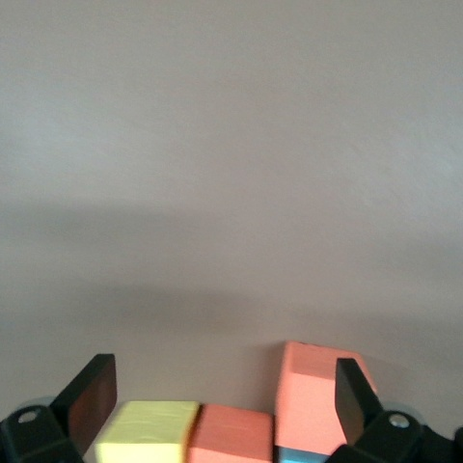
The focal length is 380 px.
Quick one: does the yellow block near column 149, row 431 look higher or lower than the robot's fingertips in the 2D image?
In the 2D image, the yellow block near column 149, row 431 appears lower than the robot's fingertips.
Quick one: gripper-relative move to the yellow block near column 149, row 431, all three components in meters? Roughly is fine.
It needs 0.07 metres to the left, 0.11 metres down and 0.12 metres forward.
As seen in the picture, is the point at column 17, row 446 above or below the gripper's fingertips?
The point at column 17, row 446 appears below the gripper's fingertips in the picture.
